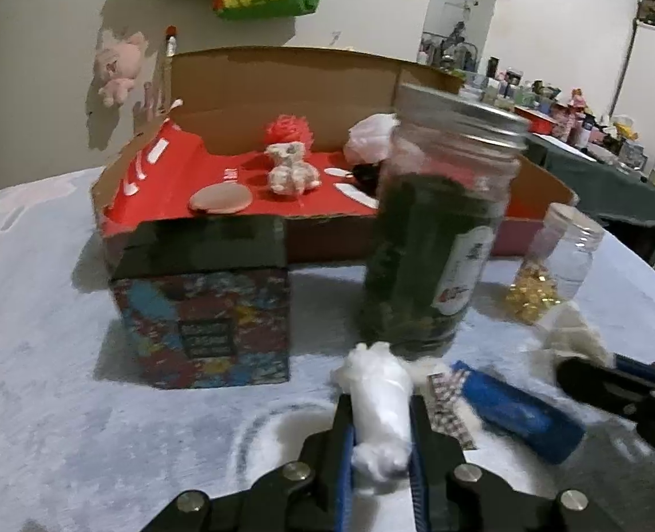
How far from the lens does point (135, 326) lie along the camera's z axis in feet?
0.404

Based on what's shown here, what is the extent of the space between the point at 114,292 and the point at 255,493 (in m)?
0.088

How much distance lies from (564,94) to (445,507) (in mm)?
2006

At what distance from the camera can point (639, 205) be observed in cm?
97.5

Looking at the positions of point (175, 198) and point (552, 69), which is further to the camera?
point (552, 69)

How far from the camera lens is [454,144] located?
0.116 m

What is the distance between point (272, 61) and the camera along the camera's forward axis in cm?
36.9

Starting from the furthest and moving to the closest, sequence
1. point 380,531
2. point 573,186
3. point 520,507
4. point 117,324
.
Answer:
1. point 573,186
2. point 117,324
3. point 380,531
4. point 520,507

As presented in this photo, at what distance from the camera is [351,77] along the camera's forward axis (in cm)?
39.9

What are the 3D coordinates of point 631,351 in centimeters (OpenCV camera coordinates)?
(22.7, 5.7, 18.5)

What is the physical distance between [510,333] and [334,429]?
0.499 feet

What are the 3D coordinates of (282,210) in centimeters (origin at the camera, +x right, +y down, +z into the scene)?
(-3.8, -4.6, 29.0)

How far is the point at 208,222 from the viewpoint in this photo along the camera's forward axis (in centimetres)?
14.1

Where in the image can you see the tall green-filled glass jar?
(437,229)

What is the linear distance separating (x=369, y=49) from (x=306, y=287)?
4.125 feet

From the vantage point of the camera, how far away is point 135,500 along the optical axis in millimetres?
98

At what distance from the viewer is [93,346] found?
6.23 inches

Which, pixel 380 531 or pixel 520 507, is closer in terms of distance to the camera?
pixel 520 507
